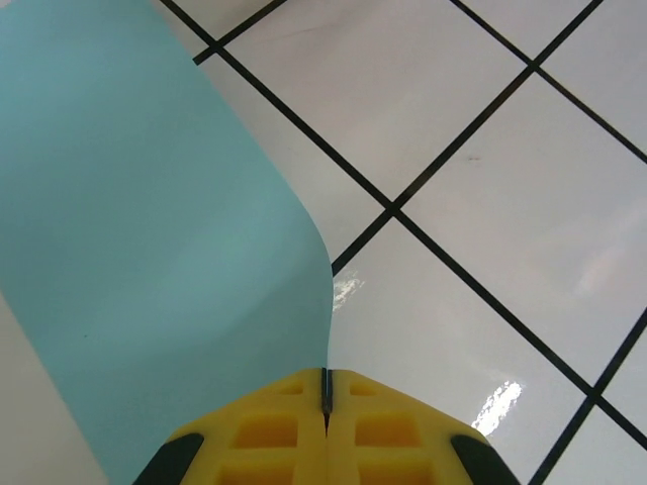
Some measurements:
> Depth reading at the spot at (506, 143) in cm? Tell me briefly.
16.9 centimeters.
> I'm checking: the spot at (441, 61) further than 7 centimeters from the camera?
yes
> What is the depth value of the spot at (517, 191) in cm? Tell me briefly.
Approximately 16.3 centimeters.
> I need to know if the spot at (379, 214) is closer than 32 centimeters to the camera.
yes
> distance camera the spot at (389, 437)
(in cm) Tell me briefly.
Depth: 7.3 centimeters.
